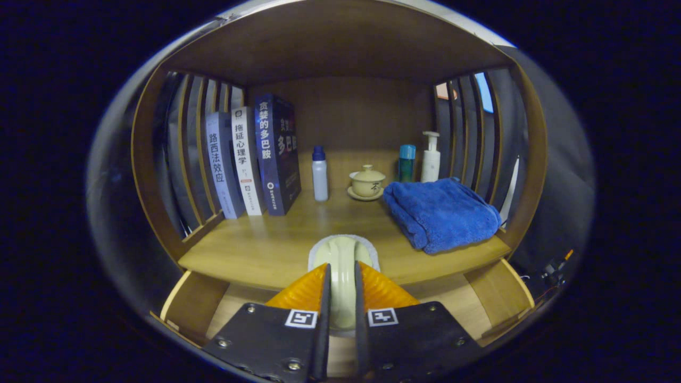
From where the picture was taken, pixel (257, 241) is about 243 mm away.
Measured from the camera, pixel (388, 91) is 372 mm away.
Between pixel (210, 141) and pixel (372, 289), the lens is nearest to pixel (372, 289).
From where the picture was taken, pixel (217, 141) is about 240 mm away.
In terms of distance to the camera, between pixel (217, 160) and pixel (398, 272) the larger belongs to pixel (217, 160).
The distance from pixel (398, 272) to pixel (372, 289) is 110 mm.
